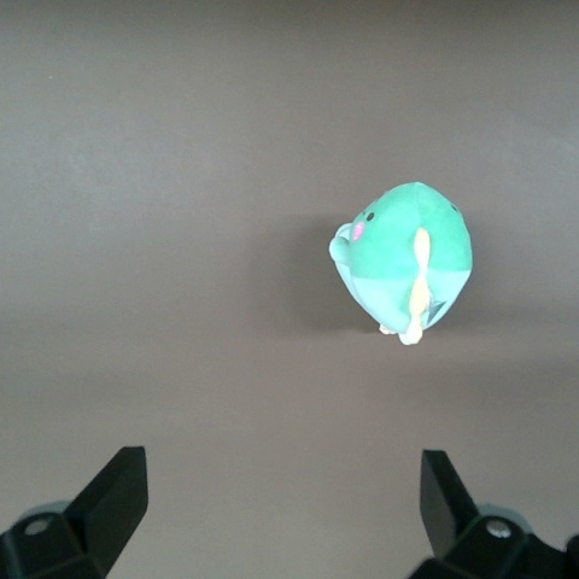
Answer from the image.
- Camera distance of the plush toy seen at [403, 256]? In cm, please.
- 36.0 centimeters
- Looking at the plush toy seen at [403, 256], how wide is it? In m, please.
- 0.112 meters
